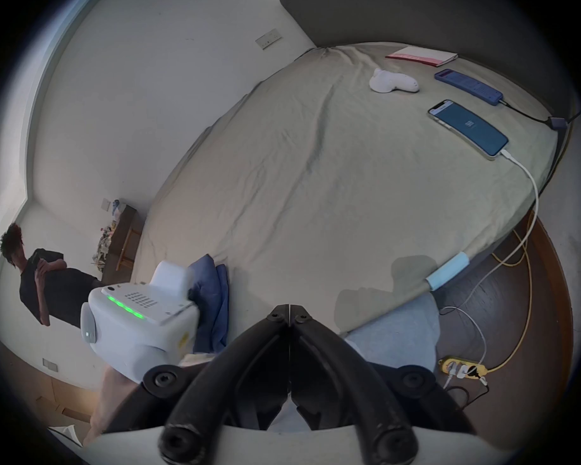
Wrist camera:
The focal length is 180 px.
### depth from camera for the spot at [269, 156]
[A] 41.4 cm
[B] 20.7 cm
[A] 41.4 cm

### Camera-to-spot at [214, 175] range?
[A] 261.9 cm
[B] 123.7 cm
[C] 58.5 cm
[C] 58.5 cm

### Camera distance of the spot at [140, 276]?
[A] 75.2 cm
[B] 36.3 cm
[A] 75.2 cm

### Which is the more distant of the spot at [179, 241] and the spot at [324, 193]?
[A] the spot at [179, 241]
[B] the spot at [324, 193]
[A] the spot at [179, 241]

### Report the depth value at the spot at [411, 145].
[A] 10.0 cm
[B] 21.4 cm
[B] 21.4 cm

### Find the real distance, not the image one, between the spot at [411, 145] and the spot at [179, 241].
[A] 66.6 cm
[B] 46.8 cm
[A] 66.6 cm

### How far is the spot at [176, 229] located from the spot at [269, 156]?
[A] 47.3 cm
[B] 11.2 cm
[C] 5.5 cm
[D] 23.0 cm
[A] 47.3 cm

